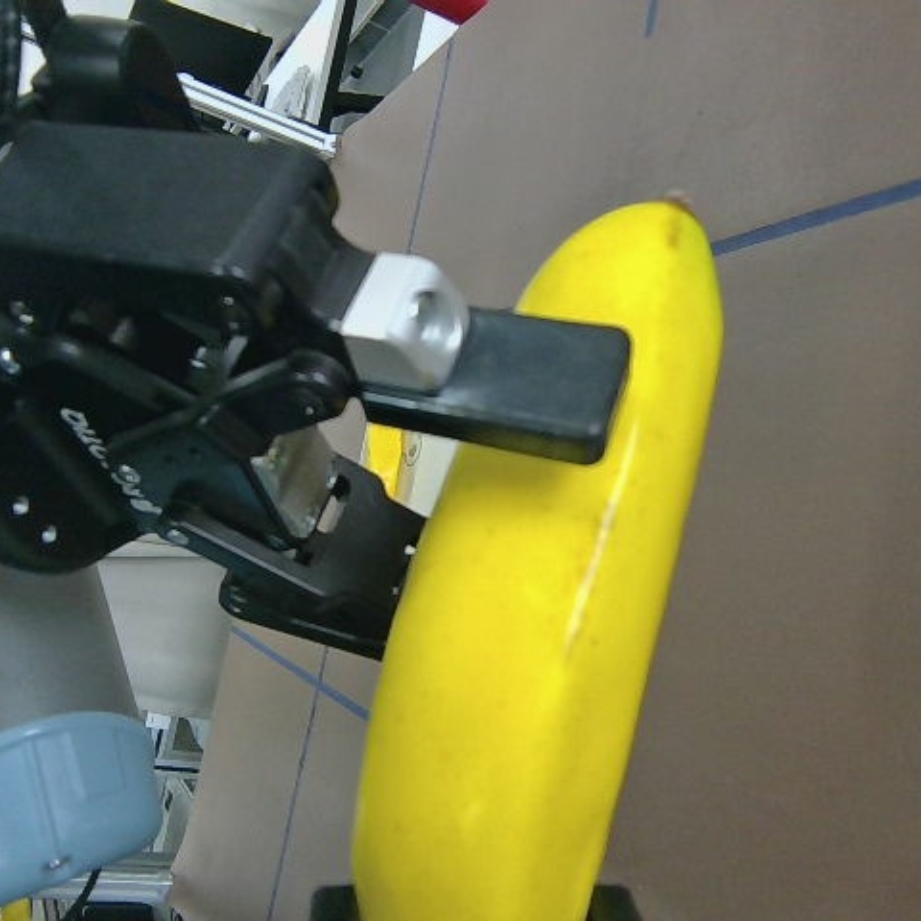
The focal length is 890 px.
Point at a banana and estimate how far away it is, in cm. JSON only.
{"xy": [509, 695], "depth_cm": 14.4}
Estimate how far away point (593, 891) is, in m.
0.156
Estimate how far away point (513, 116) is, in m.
0.894
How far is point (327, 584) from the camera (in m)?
0.242
